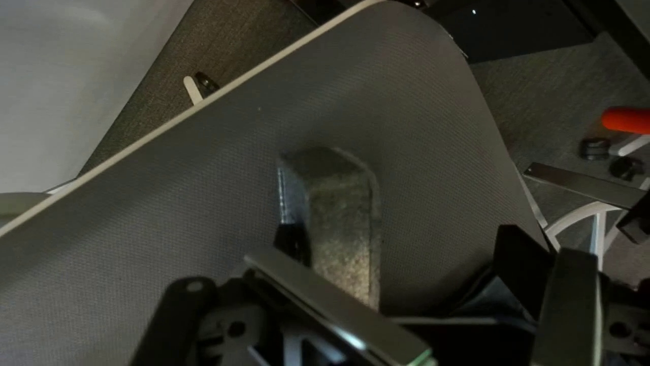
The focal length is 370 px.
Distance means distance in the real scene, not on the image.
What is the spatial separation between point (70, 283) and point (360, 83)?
16.7 cm

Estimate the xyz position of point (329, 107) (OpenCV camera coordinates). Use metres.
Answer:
(0.001, -0.037, 0.177)

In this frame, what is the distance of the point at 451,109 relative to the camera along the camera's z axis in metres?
0.194

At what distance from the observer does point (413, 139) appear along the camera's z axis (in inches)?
7.55

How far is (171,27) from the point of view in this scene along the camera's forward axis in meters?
0.803

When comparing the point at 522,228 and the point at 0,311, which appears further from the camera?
the point at 522,228

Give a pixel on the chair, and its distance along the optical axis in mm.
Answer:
[218,188], 176 mm

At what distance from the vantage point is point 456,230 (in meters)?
0.212

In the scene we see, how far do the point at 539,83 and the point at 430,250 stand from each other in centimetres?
99.3

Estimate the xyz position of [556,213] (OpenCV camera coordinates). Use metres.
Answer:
(0.641, 0.080, 1.042)

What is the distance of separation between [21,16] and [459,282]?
49.4cm

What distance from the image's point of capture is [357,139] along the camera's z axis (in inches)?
7.27

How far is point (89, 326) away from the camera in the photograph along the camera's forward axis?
0.603 feet

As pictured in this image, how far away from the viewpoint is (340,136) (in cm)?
18.2

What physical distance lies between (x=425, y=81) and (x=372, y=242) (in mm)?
88

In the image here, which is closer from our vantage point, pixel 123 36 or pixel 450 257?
pixel 450 257

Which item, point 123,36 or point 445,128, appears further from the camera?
point 123,36

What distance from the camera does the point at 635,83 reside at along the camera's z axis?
1042 millimetres
